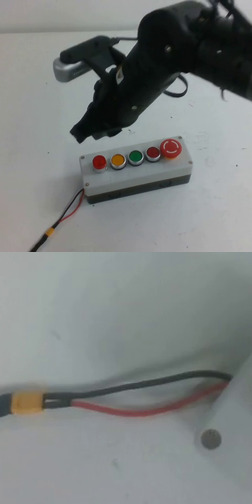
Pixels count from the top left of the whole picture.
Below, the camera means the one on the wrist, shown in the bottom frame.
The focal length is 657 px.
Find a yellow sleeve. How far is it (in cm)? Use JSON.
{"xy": [26, 403], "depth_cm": 31.6}
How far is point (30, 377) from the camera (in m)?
0.32
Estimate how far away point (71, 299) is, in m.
0.32
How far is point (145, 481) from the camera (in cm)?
30.9
